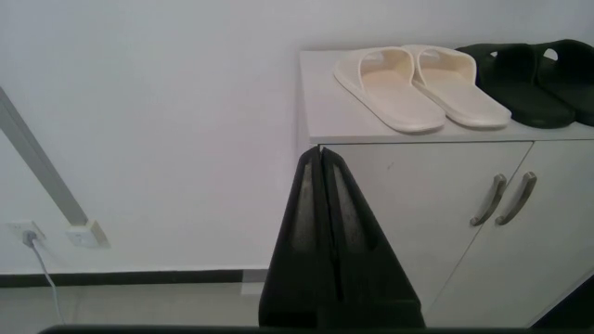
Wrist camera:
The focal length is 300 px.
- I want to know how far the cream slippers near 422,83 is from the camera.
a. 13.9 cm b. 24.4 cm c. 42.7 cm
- c.
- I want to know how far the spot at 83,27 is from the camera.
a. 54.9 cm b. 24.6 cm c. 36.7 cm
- a.
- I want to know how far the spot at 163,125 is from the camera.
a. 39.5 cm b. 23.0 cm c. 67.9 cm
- c.
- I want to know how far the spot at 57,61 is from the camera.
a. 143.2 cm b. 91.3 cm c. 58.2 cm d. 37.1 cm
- c.
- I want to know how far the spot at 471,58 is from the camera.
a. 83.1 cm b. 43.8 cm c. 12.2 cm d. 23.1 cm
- b.
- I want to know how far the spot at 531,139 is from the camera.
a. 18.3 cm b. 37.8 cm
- b.
